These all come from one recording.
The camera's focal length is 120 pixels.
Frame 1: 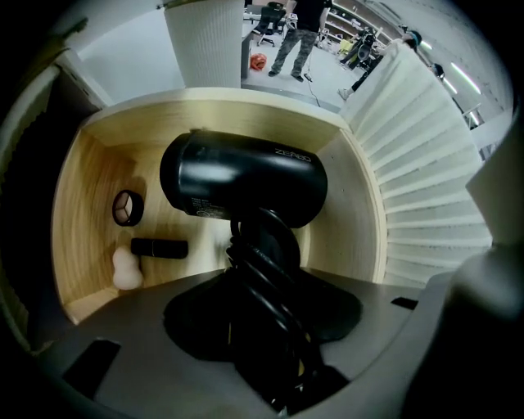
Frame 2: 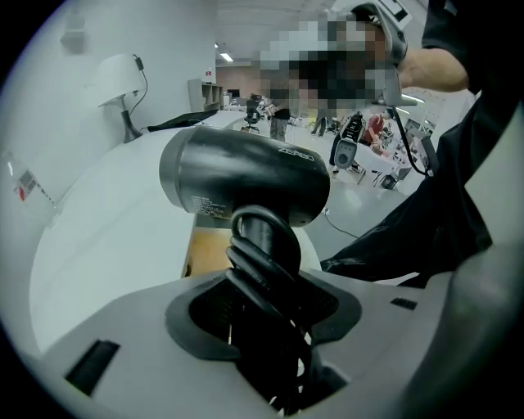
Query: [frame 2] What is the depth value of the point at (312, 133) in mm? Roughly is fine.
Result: From the lens, the point at (312, 133) is about 2707 mm away.
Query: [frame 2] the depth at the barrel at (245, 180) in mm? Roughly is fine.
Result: The barrel at (245, 180) has a depth from the camera of 92 mm.
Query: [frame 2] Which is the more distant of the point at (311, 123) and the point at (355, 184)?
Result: Of the point at (311, 123) and the point at (355, 184), the more remote from the camera is the point at (311, 123).
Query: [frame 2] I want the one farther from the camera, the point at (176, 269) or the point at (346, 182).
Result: Between the point at (346, 182) and the point at (176, 269), the one that lies farther from the camera is the point at (346, 182).
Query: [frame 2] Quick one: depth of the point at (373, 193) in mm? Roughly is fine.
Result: Looking through the camera, the point at (373, 193) is about 1348 mm away.
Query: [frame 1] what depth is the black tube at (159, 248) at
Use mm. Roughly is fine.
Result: In camera coordinates, the black tube at (159, 248) has a depth of 116 mm.
